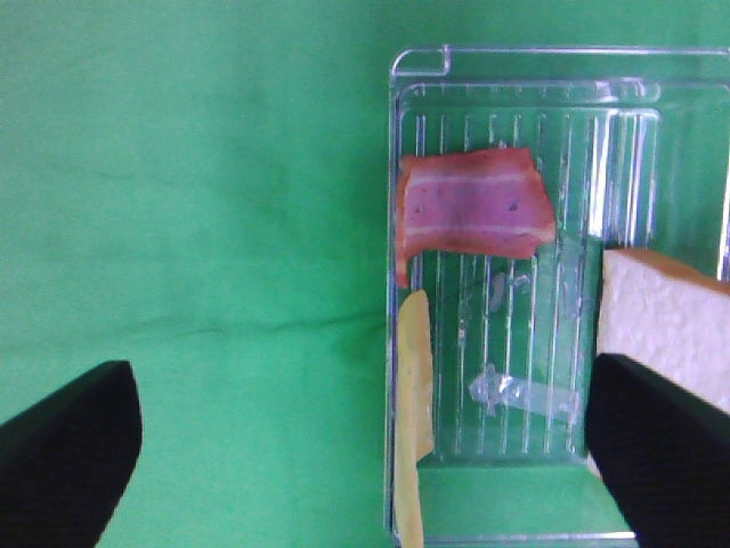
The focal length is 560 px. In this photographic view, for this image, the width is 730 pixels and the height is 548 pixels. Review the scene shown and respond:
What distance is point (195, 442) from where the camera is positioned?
10.81 inches

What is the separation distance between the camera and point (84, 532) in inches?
3.90

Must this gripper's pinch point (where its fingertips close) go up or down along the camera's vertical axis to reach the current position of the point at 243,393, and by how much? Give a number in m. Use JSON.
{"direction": "down", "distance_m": 0.038}

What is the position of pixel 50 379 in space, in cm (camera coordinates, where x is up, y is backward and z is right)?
(-6.1, -26.6, -14.6)

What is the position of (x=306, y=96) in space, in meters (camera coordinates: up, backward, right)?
(0.068, -0.251, -0.025)

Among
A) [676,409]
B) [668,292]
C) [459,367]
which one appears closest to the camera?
[676,409]

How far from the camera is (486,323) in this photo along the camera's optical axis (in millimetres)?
270

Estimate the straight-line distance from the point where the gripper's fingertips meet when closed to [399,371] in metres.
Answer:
0.079

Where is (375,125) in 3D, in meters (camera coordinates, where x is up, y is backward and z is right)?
(0.056, -0.254, 0.006)

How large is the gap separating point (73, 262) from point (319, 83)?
137 mm

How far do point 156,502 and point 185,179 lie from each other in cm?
15.9

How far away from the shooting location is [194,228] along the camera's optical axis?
0.845ft

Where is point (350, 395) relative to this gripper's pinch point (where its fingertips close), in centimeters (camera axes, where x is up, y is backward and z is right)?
(-3.9, -15.3, -0.6)

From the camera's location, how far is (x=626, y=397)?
106 mm

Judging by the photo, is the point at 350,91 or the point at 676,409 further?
the point at 350,91

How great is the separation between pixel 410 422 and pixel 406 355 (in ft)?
0.078

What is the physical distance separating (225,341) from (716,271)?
0.236 m

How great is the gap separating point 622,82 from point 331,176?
13.7 cm

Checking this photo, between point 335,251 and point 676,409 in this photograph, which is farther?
point 335,251

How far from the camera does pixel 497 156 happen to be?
252mm

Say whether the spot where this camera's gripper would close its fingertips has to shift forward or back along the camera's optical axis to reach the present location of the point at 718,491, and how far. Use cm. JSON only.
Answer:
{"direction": "back", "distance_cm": 3.9}

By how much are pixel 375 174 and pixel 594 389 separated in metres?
0.159

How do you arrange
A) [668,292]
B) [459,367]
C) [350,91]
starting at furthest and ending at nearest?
[459,367] → [350,91] → [668,292]

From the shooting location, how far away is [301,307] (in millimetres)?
266

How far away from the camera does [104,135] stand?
0.817 ft

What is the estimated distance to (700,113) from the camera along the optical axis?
10.19 inches
